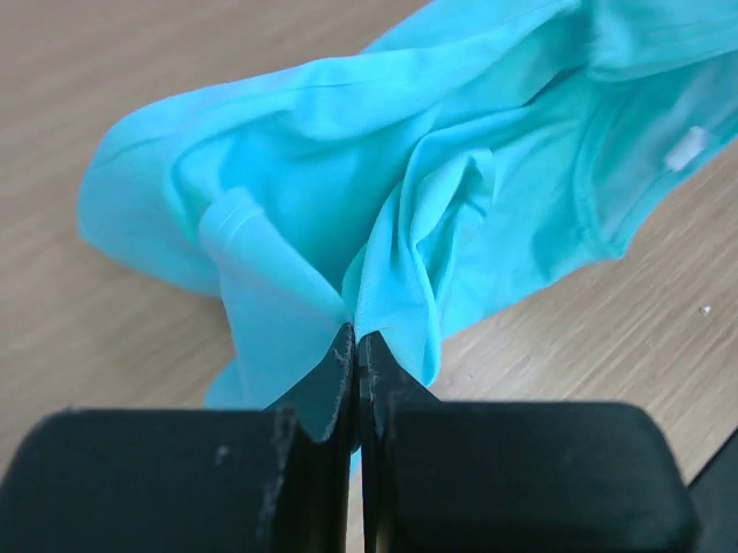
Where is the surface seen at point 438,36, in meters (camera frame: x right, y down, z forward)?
(0.039, -0.137, 0.253)

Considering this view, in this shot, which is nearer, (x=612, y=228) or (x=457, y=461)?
(x=457, y=461)

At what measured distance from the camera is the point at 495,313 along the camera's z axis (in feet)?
1.27

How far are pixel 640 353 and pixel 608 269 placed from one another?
0.08m

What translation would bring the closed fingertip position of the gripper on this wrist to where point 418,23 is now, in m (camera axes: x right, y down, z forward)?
(0.031, -0.166, 0.110)

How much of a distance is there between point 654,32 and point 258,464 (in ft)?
1.02

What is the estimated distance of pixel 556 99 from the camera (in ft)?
1.01

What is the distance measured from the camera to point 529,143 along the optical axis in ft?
1.02

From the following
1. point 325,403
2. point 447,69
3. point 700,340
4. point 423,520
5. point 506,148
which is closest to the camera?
point 423,520

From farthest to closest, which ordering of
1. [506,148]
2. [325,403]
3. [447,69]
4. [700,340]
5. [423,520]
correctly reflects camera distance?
[700,340]
[506,148]
[447,69]
[325,403]
[423,520]

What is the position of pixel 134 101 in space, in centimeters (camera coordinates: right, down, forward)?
(-19.3, -14.5, 36.7)

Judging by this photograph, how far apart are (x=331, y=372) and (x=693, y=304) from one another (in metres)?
0.46

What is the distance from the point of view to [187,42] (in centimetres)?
38.8

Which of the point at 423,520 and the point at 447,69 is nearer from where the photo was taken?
the point at 423,520

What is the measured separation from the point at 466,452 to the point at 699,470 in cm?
48.6

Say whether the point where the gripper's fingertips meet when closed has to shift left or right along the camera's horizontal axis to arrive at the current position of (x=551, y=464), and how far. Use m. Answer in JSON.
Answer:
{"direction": "right", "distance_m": 0.016}

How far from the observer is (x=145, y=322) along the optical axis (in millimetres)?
332

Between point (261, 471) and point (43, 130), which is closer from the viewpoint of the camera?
point (261, 471)

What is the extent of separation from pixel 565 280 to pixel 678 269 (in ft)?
0.42

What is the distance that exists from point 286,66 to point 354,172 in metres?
0.19

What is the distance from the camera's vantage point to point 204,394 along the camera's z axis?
0.33 meters

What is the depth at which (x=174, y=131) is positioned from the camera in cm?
21.7

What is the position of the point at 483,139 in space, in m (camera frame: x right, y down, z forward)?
(0.075, -0.092, 0.300)

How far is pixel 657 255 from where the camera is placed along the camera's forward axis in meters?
0.44

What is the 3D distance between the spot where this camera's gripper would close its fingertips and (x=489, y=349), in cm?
25.7

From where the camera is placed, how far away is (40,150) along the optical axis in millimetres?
344

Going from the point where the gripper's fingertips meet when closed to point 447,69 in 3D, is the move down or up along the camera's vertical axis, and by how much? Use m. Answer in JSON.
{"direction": "up", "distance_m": 0.132}
